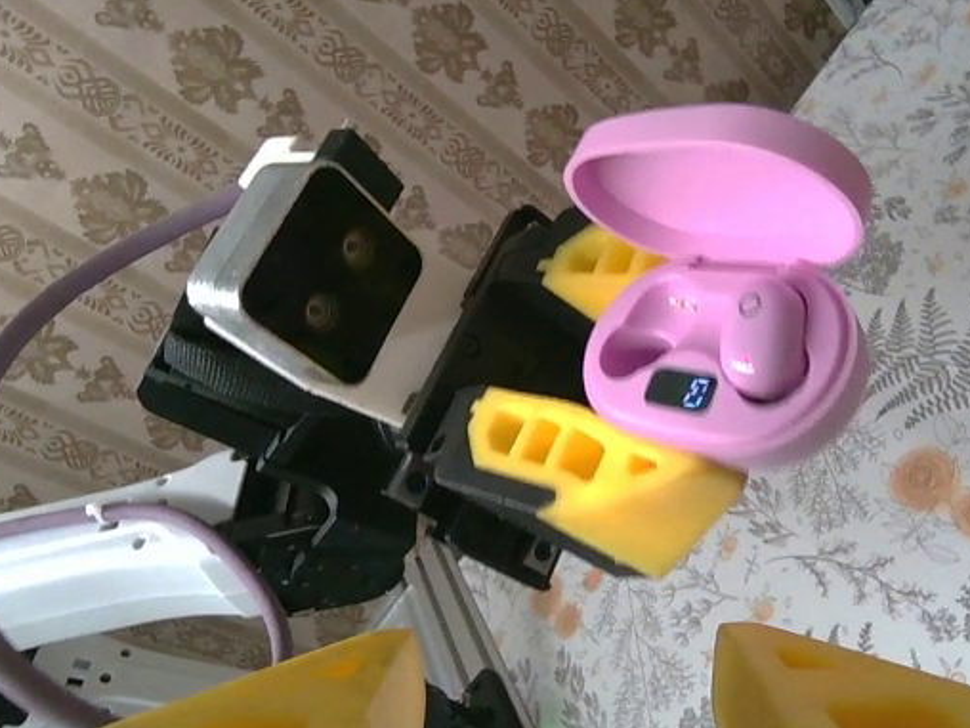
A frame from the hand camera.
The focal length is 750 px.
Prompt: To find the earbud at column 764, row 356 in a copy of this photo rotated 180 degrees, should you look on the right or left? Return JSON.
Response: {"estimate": "left"}

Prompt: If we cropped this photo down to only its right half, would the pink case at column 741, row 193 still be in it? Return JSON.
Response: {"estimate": "yes"}

